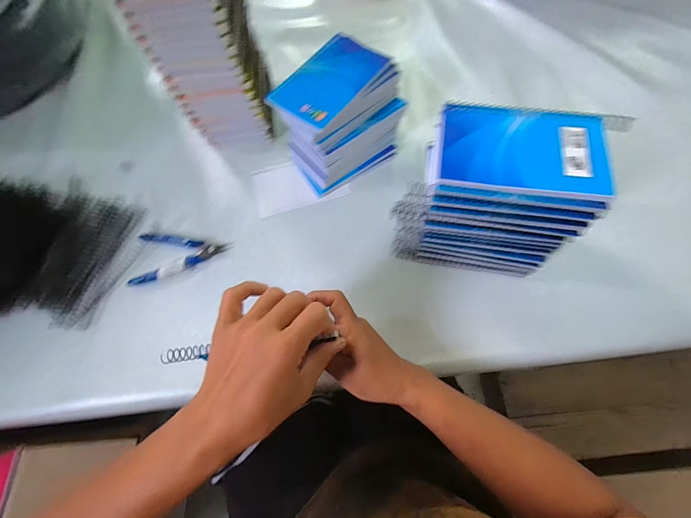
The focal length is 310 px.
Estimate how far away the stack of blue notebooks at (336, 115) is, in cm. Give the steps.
Endpoints: (288, 142), (398, 76)
True size: about 16.7 cm
Apparent size = sqrt((398 - 288)^2 + (142 - 76)^2) = 128 px
Distance = focal length * true size / apparent size = 310 * 16.7 / 128 = 40.4 cm
